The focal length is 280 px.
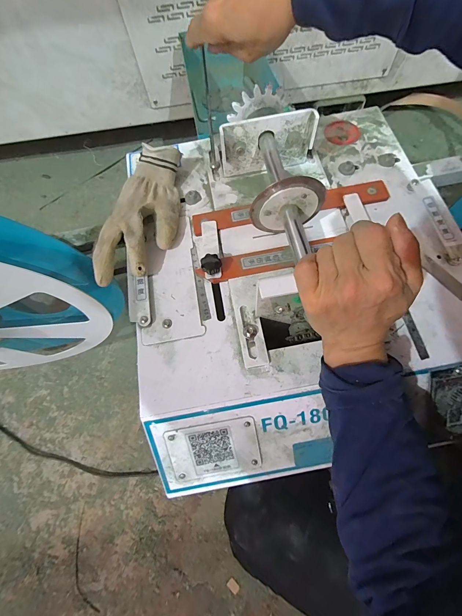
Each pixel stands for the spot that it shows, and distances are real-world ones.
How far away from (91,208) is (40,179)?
239 mm

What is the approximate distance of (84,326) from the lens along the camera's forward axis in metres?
0.501

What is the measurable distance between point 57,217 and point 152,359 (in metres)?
0.809

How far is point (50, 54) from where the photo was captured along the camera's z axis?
687 millimetres

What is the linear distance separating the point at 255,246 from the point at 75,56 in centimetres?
74.9

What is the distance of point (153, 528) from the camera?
59.4 cm

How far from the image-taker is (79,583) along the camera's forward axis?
1.850 feet

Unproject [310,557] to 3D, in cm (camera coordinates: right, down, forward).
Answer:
(9.5, 29.9, 34.1)

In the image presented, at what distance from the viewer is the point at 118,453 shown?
644 millimetres

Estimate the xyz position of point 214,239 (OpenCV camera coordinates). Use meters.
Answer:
(-0.021, -0.088, 0.369)

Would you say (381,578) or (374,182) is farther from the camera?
(374,182)

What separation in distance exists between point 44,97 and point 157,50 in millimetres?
342

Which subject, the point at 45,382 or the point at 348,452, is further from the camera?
the point at 45,382

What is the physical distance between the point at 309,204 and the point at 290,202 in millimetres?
24

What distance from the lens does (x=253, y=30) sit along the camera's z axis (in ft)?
0.812

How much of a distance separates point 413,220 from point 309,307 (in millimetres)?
247

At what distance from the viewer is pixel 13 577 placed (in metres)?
0.561

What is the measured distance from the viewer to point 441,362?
308 mm

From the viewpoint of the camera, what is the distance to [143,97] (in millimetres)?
791

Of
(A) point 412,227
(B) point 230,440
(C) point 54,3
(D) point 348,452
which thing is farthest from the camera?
(C) point 54,3

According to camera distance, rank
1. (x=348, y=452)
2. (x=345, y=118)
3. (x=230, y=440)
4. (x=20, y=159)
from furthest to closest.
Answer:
(x=20, y=159) → (x=345, y=118) → (x=230, y=440) → (x=348, y=452)

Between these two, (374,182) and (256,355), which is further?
(374,182)

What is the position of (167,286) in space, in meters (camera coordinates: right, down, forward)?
(-0.080, -0.027, 0.360)
